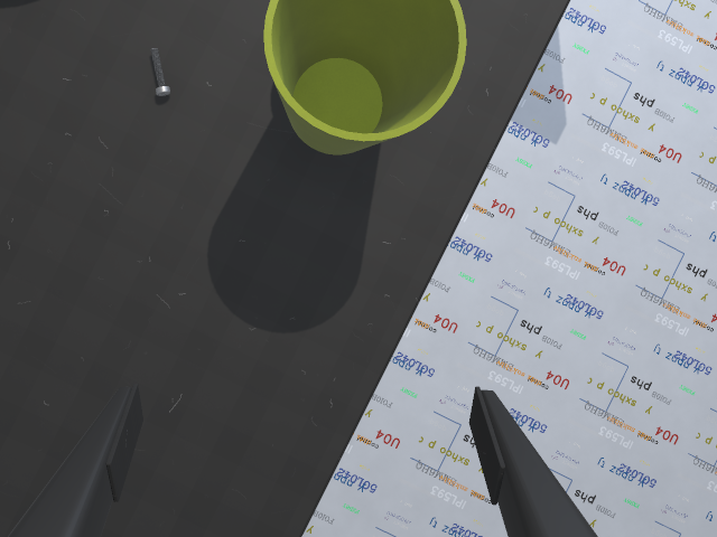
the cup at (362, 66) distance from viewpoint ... 37.2 cm
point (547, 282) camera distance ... 115.1 cm
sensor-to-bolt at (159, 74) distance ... 35.6 cm
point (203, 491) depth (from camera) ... 36.8 cm
